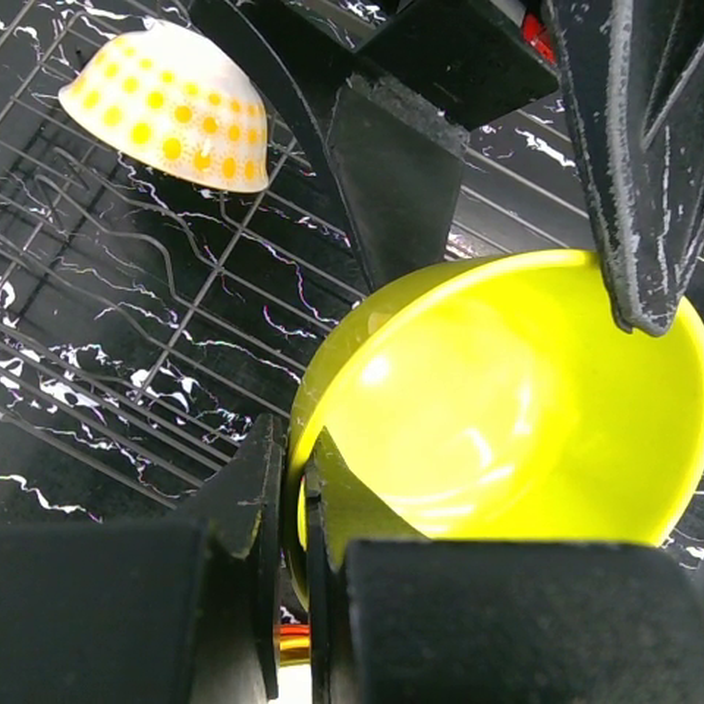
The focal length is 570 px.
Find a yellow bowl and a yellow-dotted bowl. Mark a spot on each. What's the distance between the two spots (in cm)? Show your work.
Yellow bowl: pixel (481, 392), depth: about 17.8 cm
Yellow-dotted bowl: pixel (162, 94), depth: about 27.5 cm
Offset across the image: about 18.6 cm
Depth offset = 27.5 - 17.8 = 9.7 cm
Distance = sqrt(offset across the image^2 + depth offset^2) = sqrt(18.6^2 + 9.7^2) = 21.0 cm
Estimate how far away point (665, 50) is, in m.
0.102
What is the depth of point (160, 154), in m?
0.278
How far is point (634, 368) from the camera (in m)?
0.154
